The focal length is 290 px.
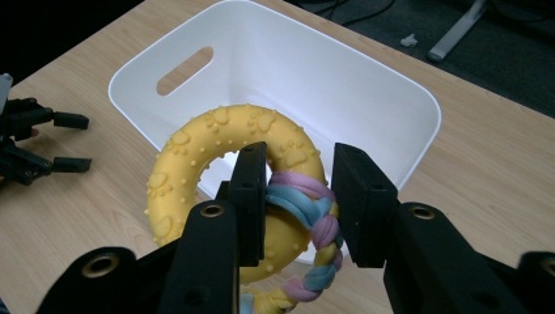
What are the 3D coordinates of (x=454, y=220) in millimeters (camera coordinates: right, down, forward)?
(205, 73, 325)

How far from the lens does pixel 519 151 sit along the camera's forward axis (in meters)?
0.362

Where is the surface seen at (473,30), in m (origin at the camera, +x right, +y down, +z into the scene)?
(0.909, -0.585, 1.308)

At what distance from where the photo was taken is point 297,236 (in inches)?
3.77

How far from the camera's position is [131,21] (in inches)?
21.15

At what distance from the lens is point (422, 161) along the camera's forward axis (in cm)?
36.4

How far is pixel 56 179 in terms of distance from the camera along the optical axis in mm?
382

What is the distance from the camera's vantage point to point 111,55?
1.627ft

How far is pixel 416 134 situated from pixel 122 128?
0.390 metres

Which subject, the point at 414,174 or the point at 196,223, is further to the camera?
the point at 414,174

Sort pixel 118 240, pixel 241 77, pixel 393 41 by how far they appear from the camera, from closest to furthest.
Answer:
pixel 118 240 < pixel 241 77 < pixel 393 41

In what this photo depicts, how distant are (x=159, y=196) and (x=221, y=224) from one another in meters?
0.046

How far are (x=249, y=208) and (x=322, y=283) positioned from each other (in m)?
0.038

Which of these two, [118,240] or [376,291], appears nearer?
[376,291]

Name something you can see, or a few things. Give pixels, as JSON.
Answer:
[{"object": "braided pastel rope", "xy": [314, 223]}]

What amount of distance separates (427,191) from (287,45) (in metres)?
0.240

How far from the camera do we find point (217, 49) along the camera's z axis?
34.1 centimetres

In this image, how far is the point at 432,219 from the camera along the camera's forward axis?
6.7cm
